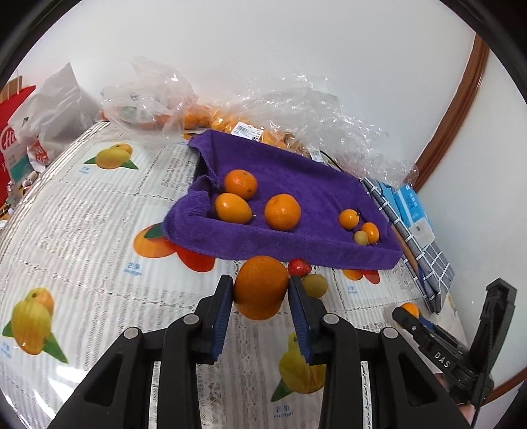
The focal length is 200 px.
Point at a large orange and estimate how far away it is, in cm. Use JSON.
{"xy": [238, 182], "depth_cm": 23.6}
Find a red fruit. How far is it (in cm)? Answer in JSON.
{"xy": [299, 267], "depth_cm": 20.0}
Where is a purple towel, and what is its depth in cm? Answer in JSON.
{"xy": [322, 191], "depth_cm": 35.9}
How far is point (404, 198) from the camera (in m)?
0.43
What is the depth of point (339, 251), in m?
0.22
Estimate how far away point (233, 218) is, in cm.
20.5
